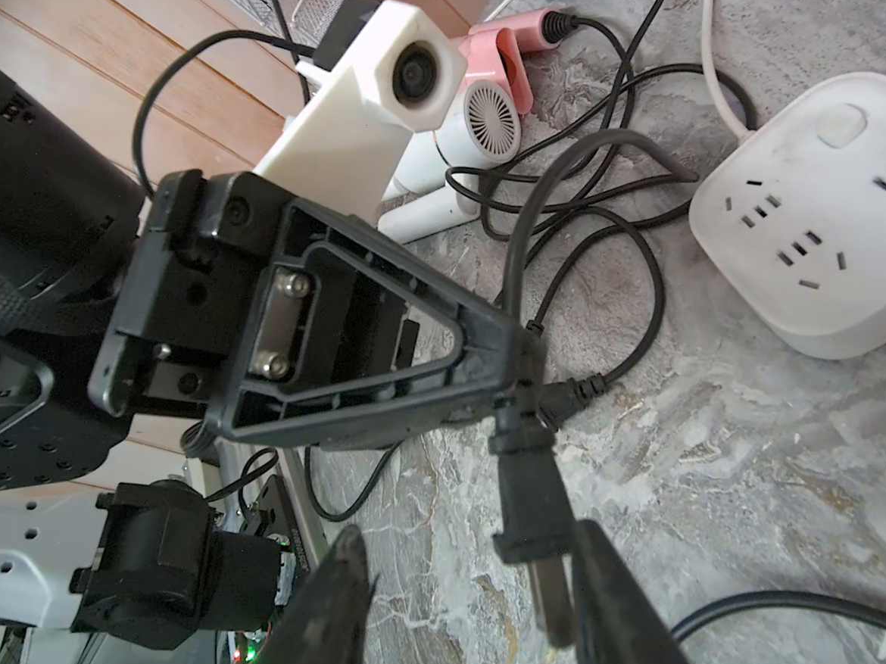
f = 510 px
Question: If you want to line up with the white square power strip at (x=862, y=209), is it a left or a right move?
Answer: right

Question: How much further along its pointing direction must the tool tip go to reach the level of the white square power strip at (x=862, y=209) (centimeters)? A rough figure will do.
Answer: 12

